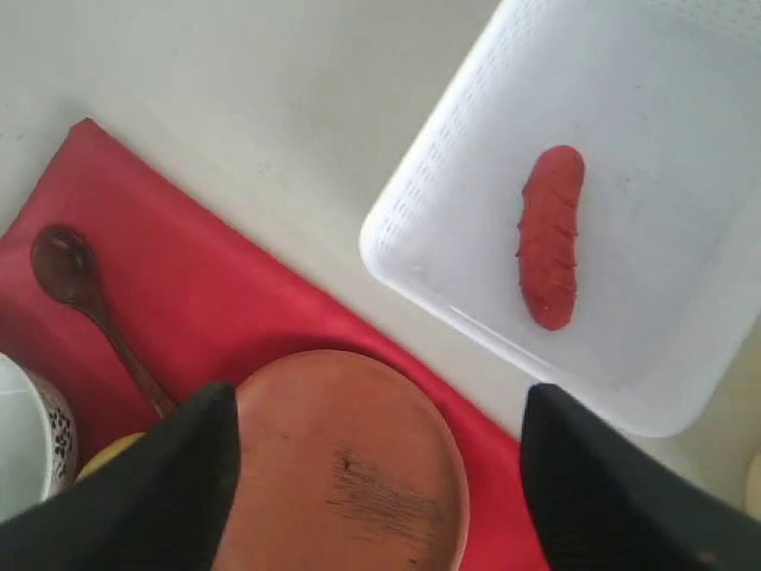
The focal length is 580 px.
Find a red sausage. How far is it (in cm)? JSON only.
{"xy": [553, 187], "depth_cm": 29.9}
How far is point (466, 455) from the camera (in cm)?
30.4
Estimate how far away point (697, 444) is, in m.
0.288
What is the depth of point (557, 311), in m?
0.292
